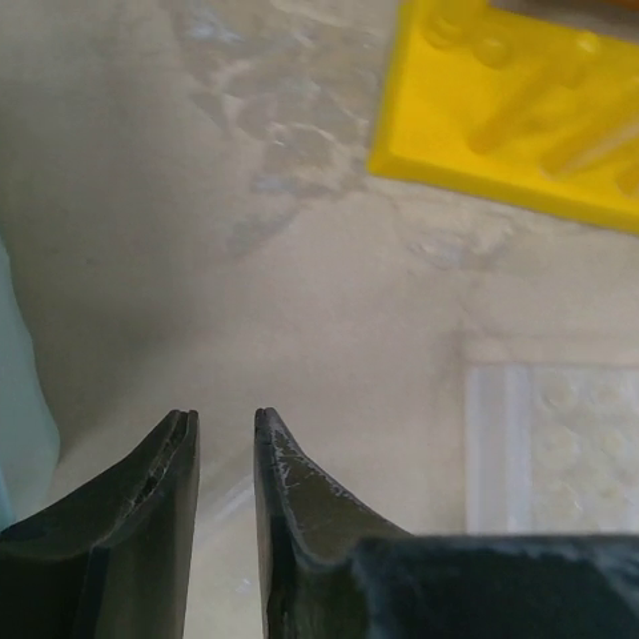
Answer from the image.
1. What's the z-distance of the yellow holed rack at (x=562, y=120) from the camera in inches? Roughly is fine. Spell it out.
nine inches
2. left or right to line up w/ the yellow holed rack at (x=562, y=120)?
right
